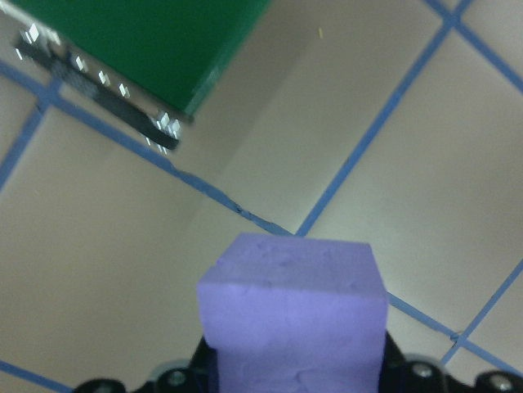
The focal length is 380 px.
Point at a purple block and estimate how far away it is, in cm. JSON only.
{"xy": [294, 311], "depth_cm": 11.7}
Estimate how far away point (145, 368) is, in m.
0.37
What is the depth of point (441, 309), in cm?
40.8
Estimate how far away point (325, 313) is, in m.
0.12
